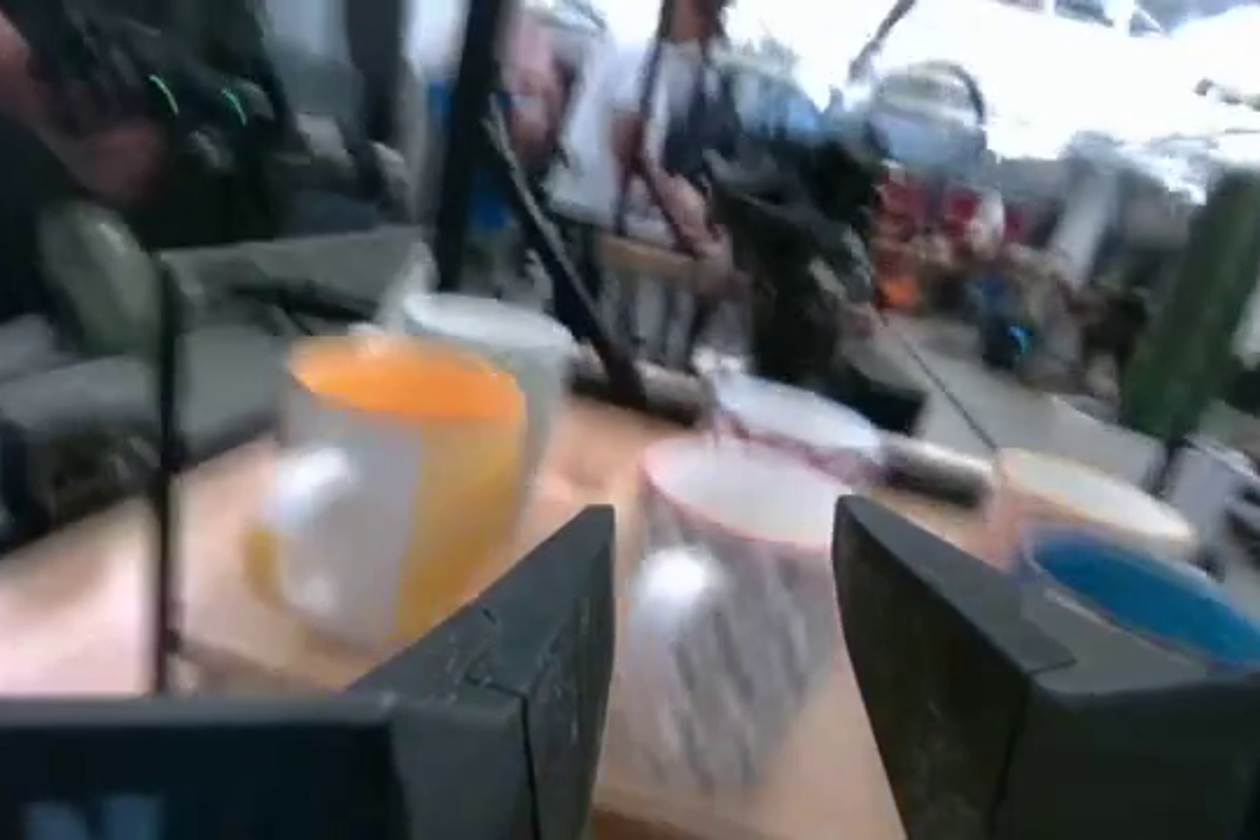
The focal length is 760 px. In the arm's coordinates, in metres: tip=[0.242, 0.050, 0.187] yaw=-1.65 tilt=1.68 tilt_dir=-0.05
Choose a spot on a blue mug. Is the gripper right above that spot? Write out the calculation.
Blue mug: pixel (1146, 593)
Spot straight below the gripper: below the picture
Offset right in the picture ~ 0.197 m
Offset up in the picture ~ 0.162 m
Picture right, in the arm's axes = (cos(yaw), sin(yaw)) = (cos(-1.65), sin(-1.65)) = (-0.079, -0.997)
Picture up, in the arm's axes = (-sin(yaw), cos(yaw)) = (0.997, -0.079)
Move = offset right * picture right + offset up * picture up = 0.197 * (-0.079, -0.997) + 0.162 * (0.997, -0.079) = (0.146, -0.209) m
New position = tip + move = (0.242, 0.050) + (0.146, -0.209) = (0.388, -0.159) m
Length of the move = sqrt(0.146**2 + (-0.209)**2) = 0.255 m
Lined up (within 0.02 m)? 0.255 >= 0.02, so no
